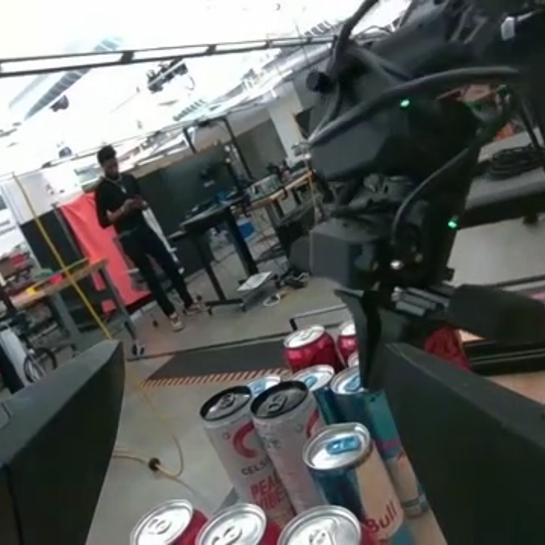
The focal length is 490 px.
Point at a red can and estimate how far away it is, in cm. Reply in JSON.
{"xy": [308, 342], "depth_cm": 59.8}
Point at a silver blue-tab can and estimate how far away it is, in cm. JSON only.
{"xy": [342, 459], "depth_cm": 34.4}
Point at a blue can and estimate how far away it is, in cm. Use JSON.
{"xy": [362, 406], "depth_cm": 42.1}
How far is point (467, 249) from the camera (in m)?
3.38
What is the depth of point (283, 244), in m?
4.72
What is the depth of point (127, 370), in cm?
436.5
